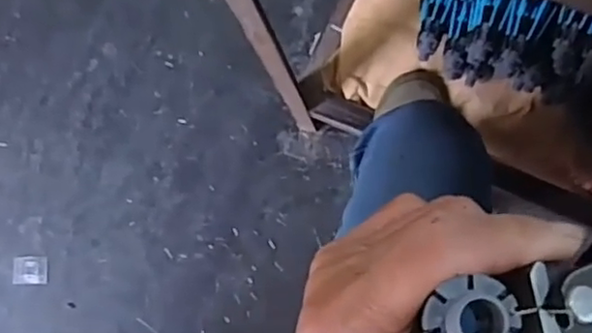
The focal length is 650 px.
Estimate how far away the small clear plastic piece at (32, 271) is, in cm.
108.9
